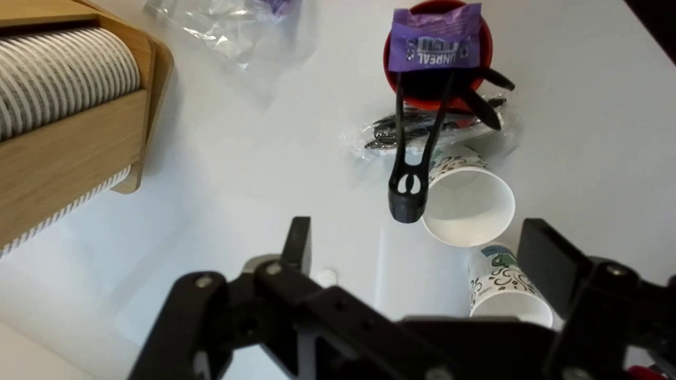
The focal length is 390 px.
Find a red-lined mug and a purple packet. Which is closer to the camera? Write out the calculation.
Red-lined mug: pixel (425, 77), depth ≈ 33.8 cm
Purple packet: pixel (435, 38), depth ≈ 30.4 cm
Compare the depths: 30.4 < 33.8
Closer: purple packet
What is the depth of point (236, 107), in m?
0.48
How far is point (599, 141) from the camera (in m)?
0.44
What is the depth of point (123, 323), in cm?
71.6
